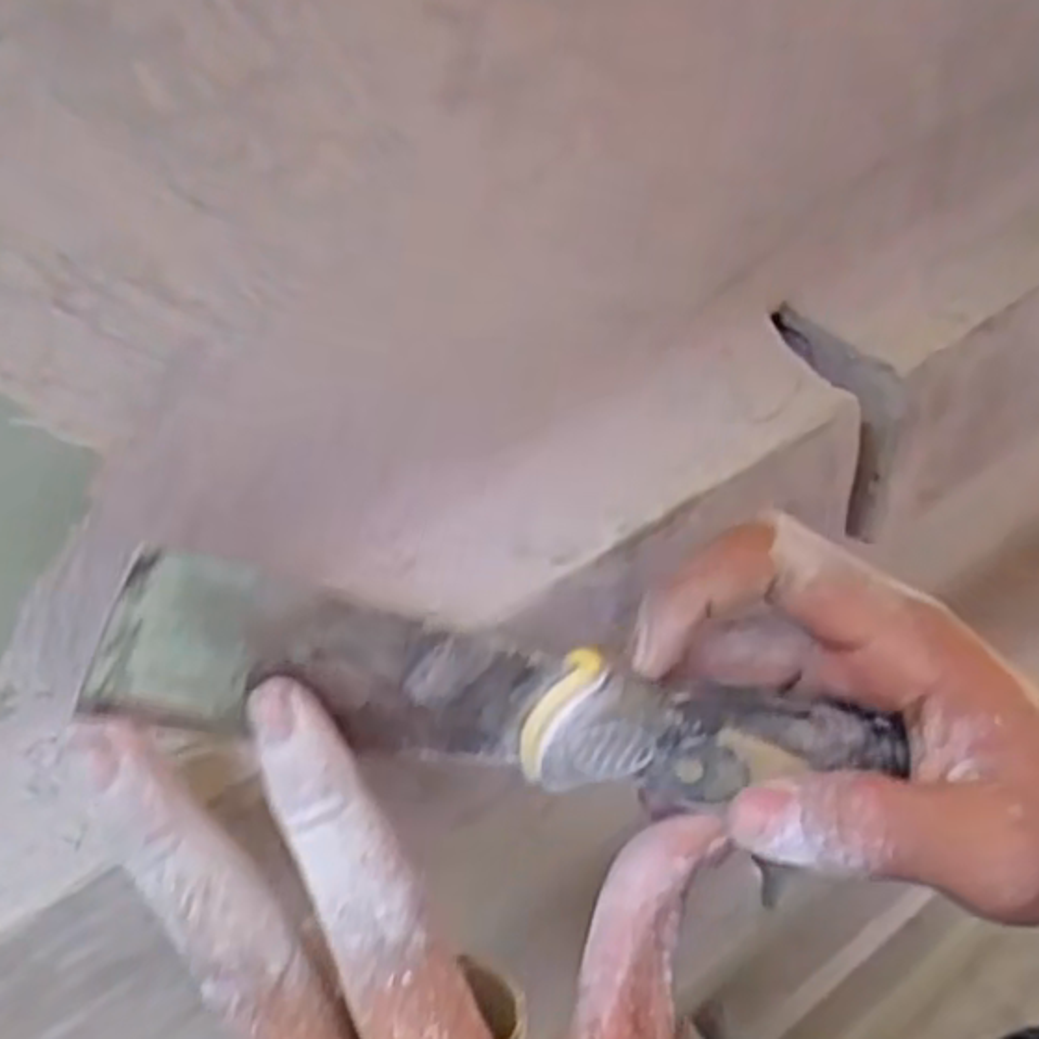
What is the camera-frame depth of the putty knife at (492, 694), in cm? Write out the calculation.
Edge pixels: (107, 625), (908, 767)
Physical span across the line of sight ≈ 17.2 cm
Span in the image = √((908 − 107)² + (767 − 625)²) = 813 px
Focal length ≈ 1150 px
Distance from the camera = focal length × physical span / span in the image = 1150 × 17.2 / 813 = 24.3 cm
